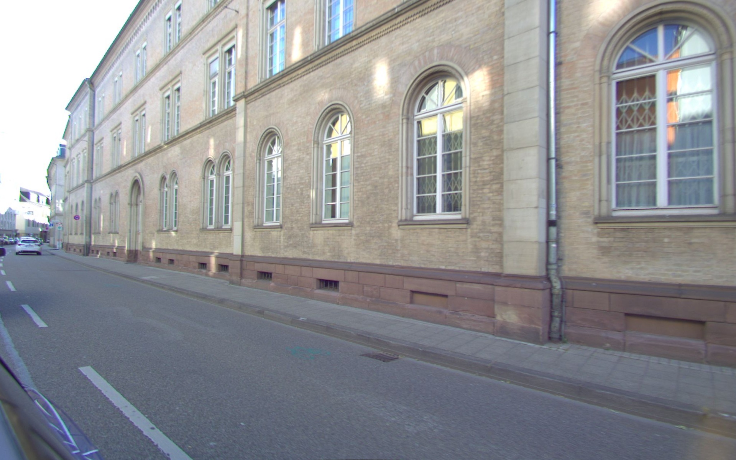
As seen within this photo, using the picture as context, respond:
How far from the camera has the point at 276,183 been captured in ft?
36.7

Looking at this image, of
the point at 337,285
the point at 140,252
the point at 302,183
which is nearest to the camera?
the point at 337,285

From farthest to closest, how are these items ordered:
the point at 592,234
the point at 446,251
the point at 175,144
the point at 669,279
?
the point at 175,144, the point at 446,251, the point at 592,234, the point at 669,279

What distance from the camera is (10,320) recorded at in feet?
22.5

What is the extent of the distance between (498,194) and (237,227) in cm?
875

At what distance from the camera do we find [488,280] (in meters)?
6.05

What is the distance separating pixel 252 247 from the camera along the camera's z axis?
1165 cm

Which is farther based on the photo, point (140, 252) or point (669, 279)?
point (140, 252)

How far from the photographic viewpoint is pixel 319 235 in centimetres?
931

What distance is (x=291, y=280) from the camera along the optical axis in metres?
9.99

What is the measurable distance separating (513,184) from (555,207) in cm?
69

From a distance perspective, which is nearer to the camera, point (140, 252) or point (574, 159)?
point (574, 159)

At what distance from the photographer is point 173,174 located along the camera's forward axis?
17866mm

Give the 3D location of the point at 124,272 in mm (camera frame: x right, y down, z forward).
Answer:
(-10861, 1937, 17489)

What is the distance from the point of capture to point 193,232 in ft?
51.8

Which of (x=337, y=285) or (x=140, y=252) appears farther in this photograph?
(x=140, y=252)

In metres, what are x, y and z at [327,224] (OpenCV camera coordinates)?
(-0.83, -0.09, 9.04)

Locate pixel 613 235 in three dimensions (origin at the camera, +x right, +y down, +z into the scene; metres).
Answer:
(3.49, 0.09, 5.32)

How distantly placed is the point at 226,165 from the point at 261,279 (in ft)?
17.4

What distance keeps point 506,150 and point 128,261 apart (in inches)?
924

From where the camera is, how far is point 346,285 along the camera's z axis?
27.7ft

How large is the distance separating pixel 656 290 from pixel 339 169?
23.0ft

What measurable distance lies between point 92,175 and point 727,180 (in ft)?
124
